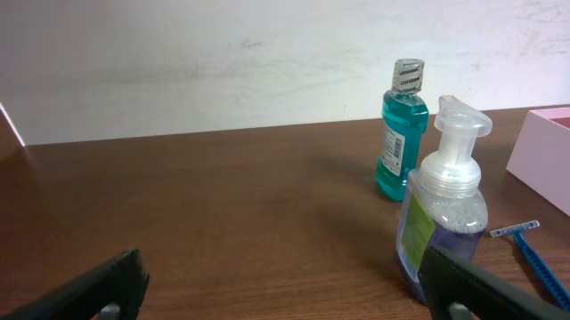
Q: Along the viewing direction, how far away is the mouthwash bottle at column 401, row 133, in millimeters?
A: 339 mm
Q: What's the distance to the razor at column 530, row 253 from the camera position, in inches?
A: 11.5 in
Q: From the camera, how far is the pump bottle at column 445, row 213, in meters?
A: 0.220 m
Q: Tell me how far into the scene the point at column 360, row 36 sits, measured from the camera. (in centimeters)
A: 55.3 cm
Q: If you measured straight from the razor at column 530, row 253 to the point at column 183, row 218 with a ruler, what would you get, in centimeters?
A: 39.9 cm
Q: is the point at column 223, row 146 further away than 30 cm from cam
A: Yes
